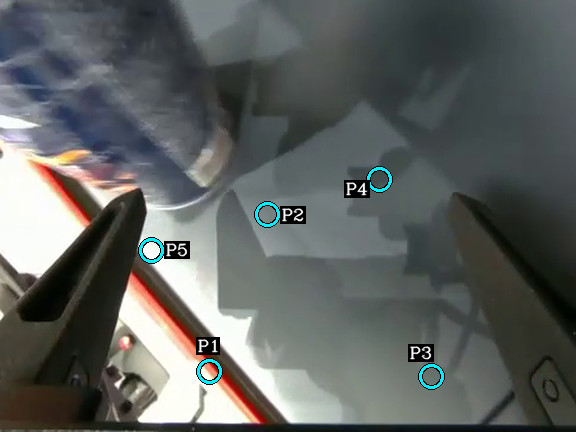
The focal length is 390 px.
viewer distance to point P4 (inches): 8.0
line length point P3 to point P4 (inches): 3.9
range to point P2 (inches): 8.1
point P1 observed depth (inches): 7.1
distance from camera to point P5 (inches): 7.8
